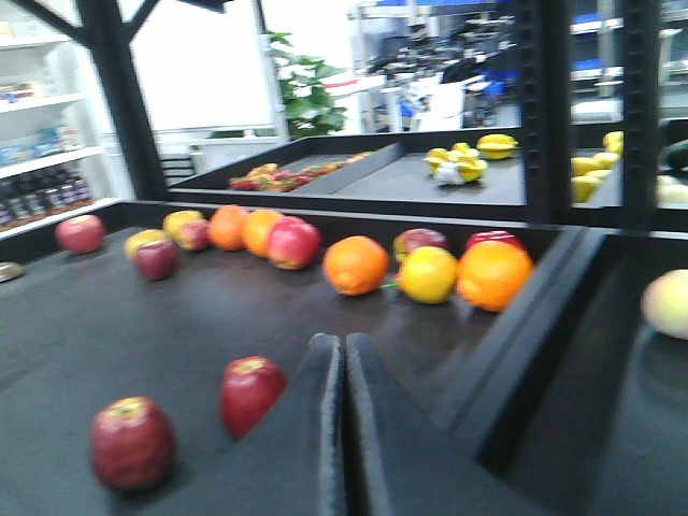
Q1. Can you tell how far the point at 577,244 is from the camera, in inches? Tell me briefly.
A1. The distance between the lens and the point at 577,244 is 28.9 in.

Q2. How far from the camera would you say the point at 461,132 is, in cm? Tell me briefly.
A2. The range from the camera to the point at 461,132 is 168.4 cm.

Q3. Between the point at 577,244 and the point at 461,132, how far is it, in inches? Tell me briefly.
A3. A string stretched from the point at 461,132 to the point at 577,244 would measure 39.9 in.

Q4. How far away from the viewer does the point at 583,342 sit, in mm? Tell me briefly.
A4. Relative to the camera, the point at 583,342 sits at a depth of 604 mm.

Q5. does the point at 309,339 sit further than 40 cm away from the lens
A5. Yes

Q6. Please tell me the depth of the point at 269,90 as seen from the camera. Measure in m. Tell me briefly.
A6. The estimated depth of the point at 269,90 from the camera is 1.935 m.

